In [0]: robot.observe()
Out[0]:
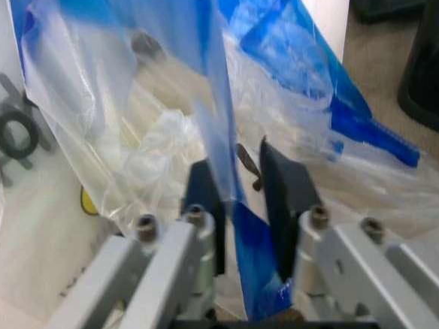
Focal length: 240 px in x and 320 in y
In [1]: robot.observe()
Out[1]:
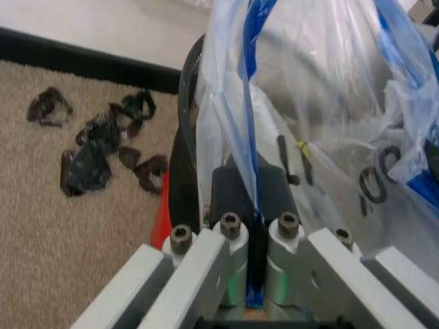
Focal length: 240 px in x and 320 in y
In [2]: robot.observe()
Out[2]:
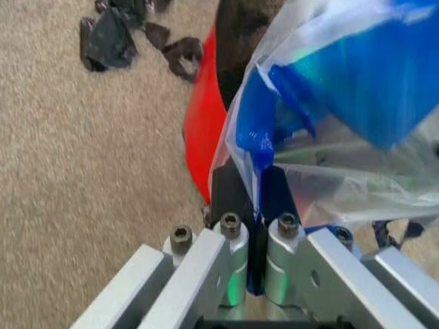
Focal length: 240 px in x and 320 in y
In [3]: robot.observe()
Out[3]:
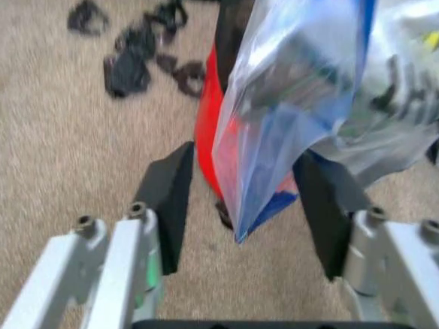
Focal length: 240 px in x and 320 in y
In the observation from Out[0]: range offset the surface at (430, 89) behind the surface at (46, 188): 381mm
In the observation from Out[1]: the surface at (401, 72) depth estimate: 227mm
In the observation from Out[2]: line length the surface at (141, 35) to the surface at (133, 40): 16mm
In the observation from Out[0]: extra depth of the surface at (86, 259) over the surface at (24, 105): 78mm
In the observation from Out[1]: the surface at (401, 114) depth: 226mm
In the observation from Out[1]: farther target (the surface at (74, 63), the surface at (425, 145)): the surface at (74, 63)
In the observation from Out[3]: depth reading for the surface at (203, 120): 350mm
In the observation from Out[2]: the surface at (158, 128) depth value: 345mm
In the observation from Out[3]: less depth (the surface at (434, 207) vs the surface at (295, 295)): the surface at (295, 295)
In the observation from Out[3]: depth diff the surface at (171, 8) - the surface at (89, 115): 115mm
